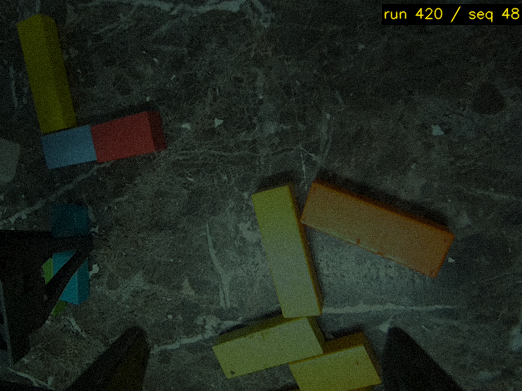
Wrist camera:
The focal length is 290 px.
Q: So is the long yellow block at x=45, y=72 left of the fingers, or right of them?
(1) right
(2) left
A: 2
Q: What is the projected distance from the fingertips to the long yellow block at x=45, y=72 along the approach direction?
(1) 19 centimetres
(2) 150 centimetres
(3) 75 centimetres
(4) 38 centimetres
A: 1
